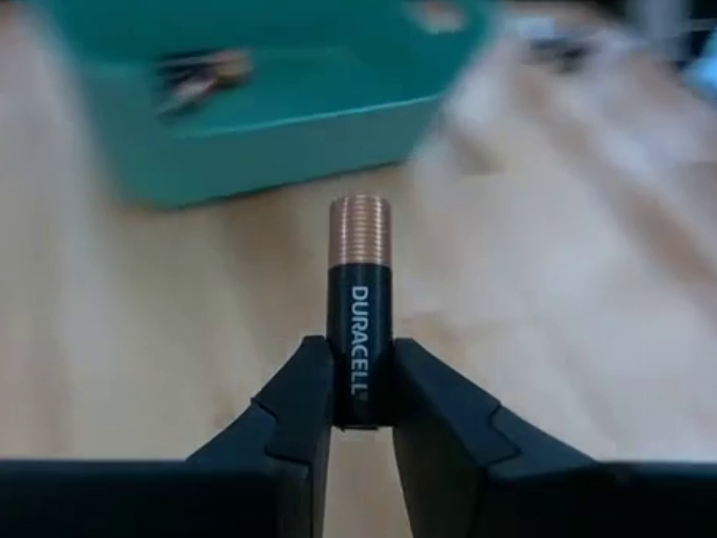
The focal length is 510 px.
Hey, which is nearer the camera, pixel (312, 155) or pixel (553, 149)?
Pixel (312, 155).
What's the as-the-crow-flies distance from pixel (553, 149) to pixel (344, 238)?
271 millimetres.
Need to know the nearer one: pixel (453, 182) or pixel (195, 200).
Pixel (195, 200).
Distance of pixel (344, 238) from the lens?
114 millimetres.
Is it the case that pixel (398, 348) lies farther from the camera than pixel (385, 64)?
No.
